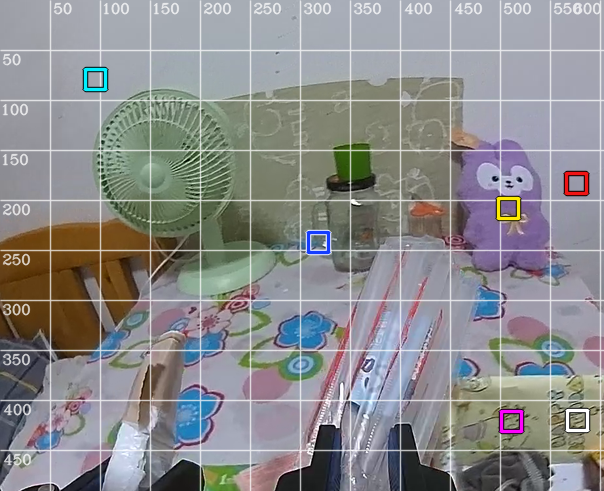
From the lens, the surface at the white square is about 21 centimeters away.
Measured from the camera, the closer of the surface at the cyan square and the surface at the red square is the surface at the red square.
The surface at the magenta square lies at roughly 22 centimeters from the camera.
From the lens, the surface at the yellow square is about 53 centimeters away.
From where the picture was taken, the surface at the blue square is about 74 centimeters away.
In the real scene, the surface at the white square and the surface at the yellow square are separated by 38 centimeters, point to point.
